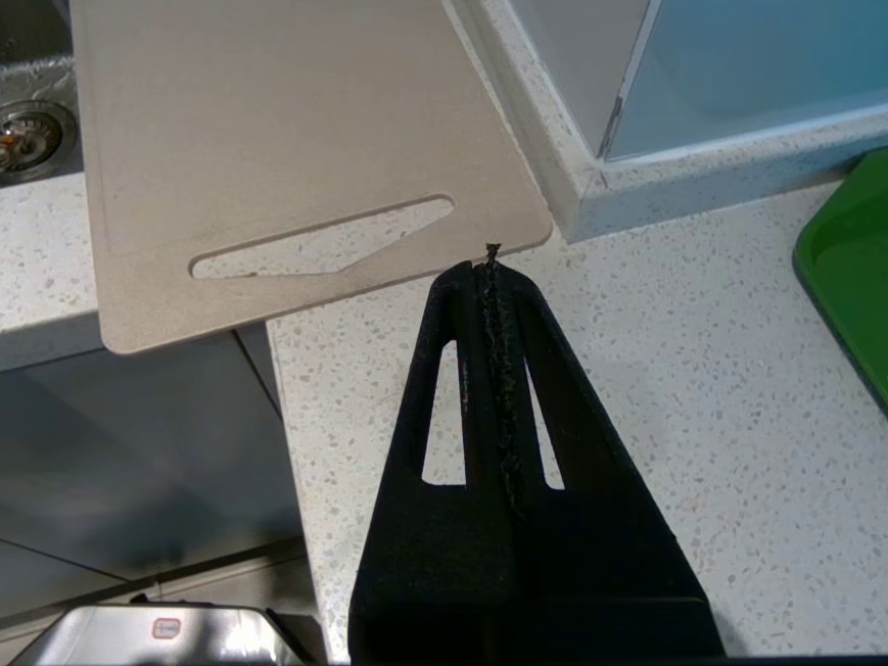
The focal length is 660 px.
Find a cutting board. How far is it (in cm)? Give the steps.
Position in the image: (273, 122)
Opposite edges: (84, 147), (499, 104)
Size in pixels = √((499 - 84)² + (147 - 104)²) = 417 px
Real size ≈ 25.5 cm
Distance = focal length × real size / size in pixels = 660 × 25.5 / 417 = 40.4 cm
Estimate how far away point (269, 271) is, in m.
0.357
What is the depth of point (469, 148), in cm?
39.1
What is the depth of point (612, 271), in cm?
35.6
